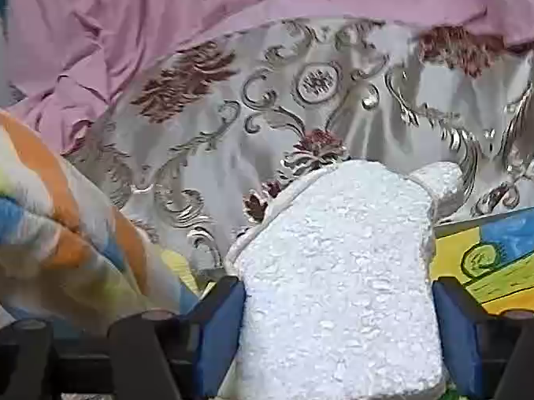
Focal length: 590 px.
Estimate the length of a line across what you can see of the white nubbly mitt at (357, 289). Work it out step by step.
True span ≈ 4.6 cm
Opposite edges: (245, 286), (430, 292)
Span in pixels = sqrt((430 - 245)^2 + (292 - 286)^2) = 185 px
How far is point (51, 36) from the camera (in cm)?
109.7
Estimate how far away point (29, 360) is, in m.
0.074
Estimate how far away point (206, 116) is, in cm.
68.1
